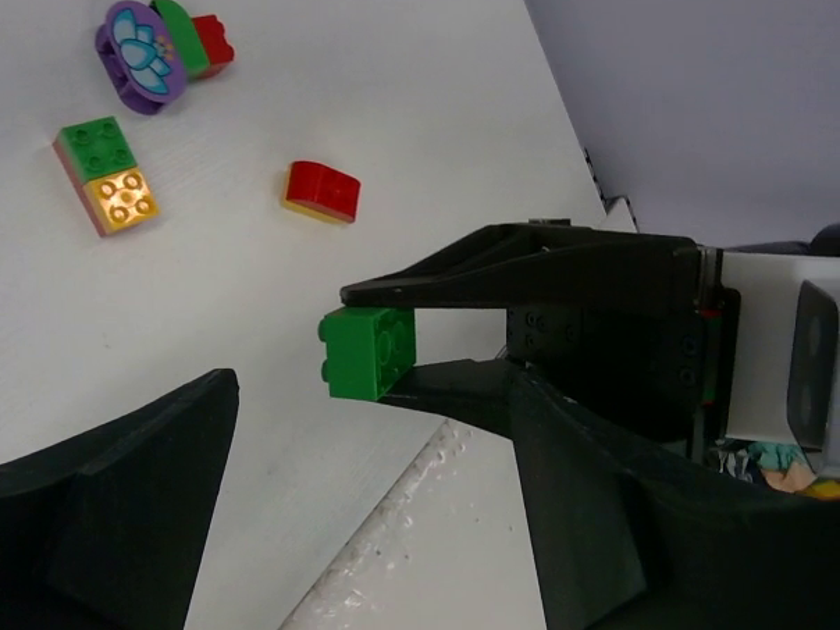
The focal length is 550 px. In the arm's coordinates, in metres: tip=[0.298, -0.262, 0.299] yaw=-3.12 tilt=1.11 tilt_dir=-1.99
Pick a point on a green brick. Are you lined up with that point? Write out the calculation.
Green brick: pixel (372, 341)
Where the gripper would land, going straight down: (113, 366)
Error right in the image ≈ 0.026 m
Error up in the image ≈ 0.012 m
Image right, in the arm's axes = (cos(yaw), sin(yaw)) = (cos(-3.12), sin(-3.12)) = (-1.000, -0.022)
Image up, in the arm's axes = (-sin(yaw), cos(yaw)) = (0.022, -1.000)
Move = error right × image right + error up × image up = 0.026 × (-1.000, -0.022) + 0.012 × (0.022, -1.000) = (-0.026, -0.013) m
New position = tip + move = (0.298, -0.262) + (-0.026, -0.013) = (0.272, -0.275) m
Length of the move = √((-0.026)² + (-0.013)²) = 0.029 m
Lined up (within 0.02 m)? 0.029 ≥ 0.02, so no
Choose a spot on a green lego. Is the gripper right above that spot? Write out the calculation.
Green lego: pixel (174, 14)
Where the gripper would land, going straight down: (113, 366)
Error right in the image ≈ 0.018 m
Error up in the image ≈ 0.231 m
Image right, in the arm's axes = (cos(yaw), sin(yaw)) = (cos(-3.12), sin(-3.12)) = (-1.000, -0.022)
Image up, in the arm's axes = (-sin(yaw), cos(yaw)) = (0.022, -1.000)
Move = error right × image right + error up × image up = 0.018 × (-1.000, -0.022) + 0.231 × (0.022, -1.000) = (-0.013, -0.231) m
New position = tip + move = (0.298, -0.262) + (-0.013, -0.231) = (0.285, -0.493) m
Length of the move = √((-0.013)² + (-0.231)²) = 0.231 m
Lined up (within 0.02 m)? 0.231 ≥ 0.02, so no
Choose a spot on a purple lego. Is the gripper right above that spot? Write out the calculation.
Purple lego: pixel (134, 42)
Where the gripper would land, going straight down: (113, 366)
Error right in the image ≈ -0.006 m (as if seen from straight overhead; perspective puts the point's pixel right of the landing spot)
Error up in the image ≈ 0.203 m
Image right, in the arm's axes = (cos(yaw), sin(yaw)) = (cos(-3.12), sin(-3.12)) = (-1.000, -0.022)
Image up, in the arm's axes = (-sin(yaw), cos(yaw)) = (0.022, -1.000)
Move = error right × image right + error up × image up = -0.006 × (-1.000, -0.022) + 0.203 × (0.022, -1.000) = (0.010, -0.203) m
New position = tip + move = (0.298, -0.262) + (0.010, -0.203) = (0.308, -0.465) m
Length of the move = √(0.010² + (-0.203)²) = 0.203 m
Lined up (within 0.02 m)? 0.203 ≥ 0.02, so no
